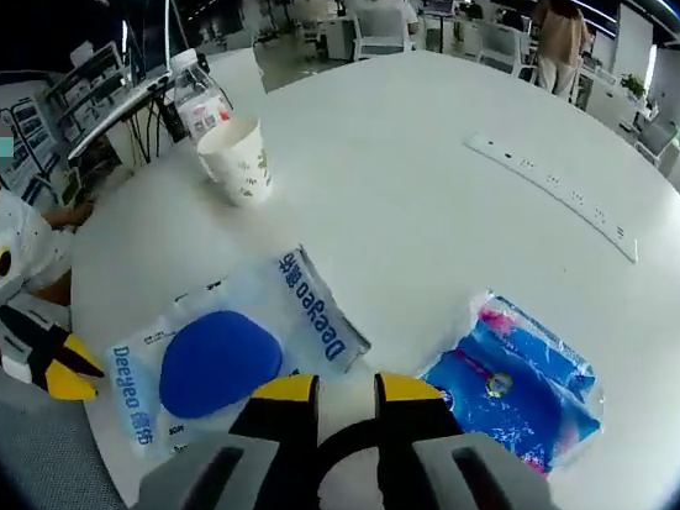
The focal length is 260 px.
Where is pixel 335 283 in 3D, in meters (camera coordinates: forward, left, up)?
(0.202, 0.004, -0.022)

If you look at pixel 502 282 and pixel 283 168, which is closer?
pixel 502 282

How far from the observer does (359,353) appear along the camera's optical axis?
147mm

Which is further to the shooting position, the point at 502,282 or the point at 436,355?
the point at 502,282

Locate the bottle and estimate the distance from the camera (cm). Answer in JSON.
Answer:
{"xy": [198, 99], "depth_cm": 21.3}

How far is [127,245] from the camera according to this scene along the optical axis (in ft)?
0.872

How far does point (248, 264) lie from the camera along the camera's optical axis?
8.73 inches

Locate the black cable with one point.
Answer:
(346, 476)

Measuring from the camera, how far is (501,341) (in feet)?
0.410

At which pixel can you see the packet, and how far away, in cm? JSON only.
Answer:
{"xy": [222, 338], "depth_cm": 17.3}

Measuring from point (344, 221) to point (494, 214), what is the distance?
0.150 metres

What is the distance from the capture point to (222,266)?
224 millimetres

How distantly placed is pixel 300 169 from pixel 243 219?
91mm

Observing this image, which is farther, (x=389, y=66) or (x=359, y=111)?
(x=389, y=66)

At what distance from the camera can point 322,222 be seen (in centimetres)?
24.1

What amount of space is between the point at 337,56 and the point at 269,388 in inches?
172.60

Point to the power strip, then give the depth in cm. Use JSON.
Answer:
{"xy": [555, 192], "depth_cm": 23.7}

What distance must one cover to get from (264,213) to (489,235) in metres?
0.221

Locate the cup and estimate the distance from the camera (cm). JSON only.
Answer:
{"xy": [237, 161], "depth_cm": 21.3}

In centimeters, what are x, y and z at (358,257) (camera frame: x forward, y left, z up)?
(21.4, -1.5, -0.2)

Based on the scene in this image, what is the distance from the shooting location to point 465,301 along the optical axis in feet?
0.588

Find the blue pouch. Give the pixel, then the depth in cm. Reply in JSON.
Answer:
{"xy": [518, 389], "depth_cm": 12.1}

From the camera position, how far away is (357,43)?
1.739m
